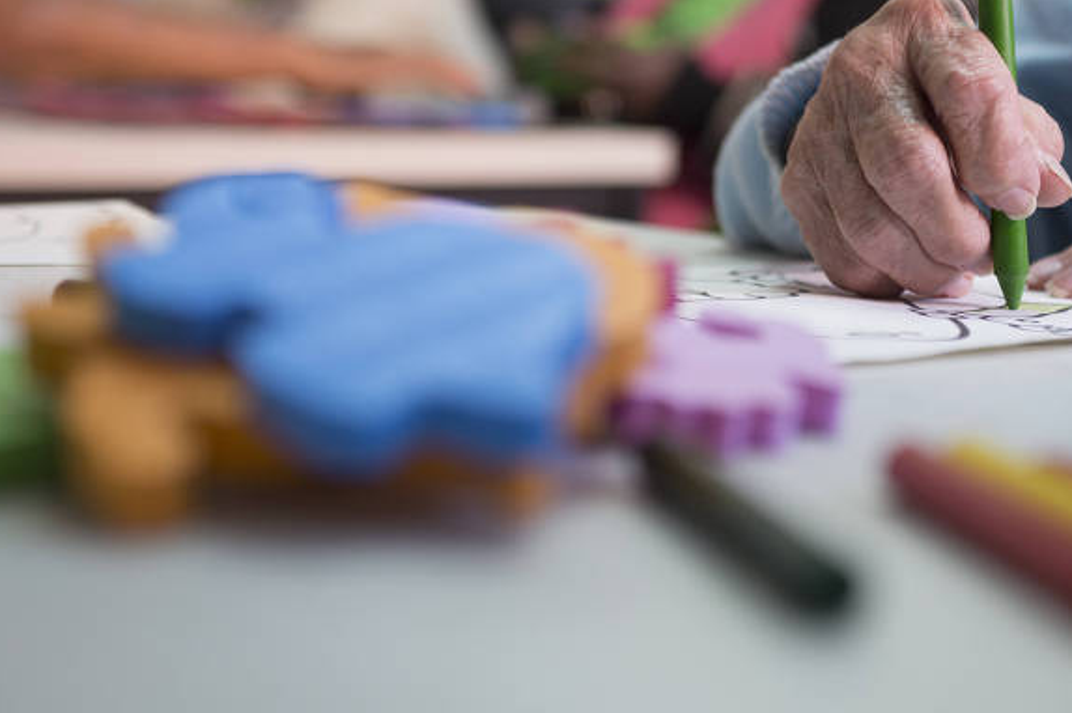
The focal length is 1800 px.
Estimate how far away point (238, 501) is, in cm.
36.6
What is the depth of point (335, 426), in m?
0.327
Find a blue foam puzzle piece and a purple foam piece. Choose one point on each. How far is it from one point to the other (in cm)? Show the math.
Blue foam puzzle piece: at (368, 323), depth ≈ 35.0 cm
Purple foam piece: at (731, 387), depth ≈ 41.2 cm
Gap in the image plane ≈ 7.3 cm
Depth gap = 41.2 - 35.0 = 6.2 cm
Distance = √(gap in the image plane² + depth gap²) = √(7.3² + 6.2²) = 9.6 cm
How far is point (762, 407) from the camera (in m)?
0.408
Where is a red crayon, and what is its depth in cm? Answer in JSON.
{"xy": [1031, 540], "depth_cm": 33.3}
